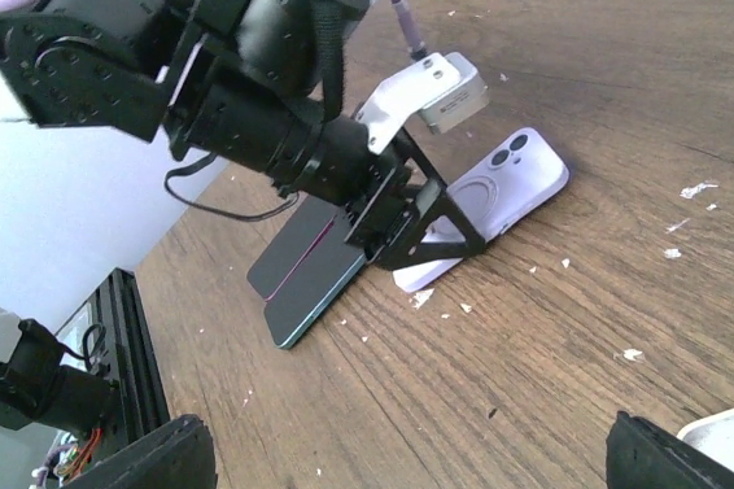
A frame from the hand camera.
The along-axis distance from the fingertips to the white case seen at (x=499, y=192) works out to 0.289m.
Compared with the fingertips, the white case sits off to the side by 0.065m right.
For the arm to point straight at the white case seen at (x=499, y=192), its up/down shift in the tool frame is 0.038m down.
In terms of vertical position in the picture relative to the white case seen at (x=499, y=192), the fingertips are further down.
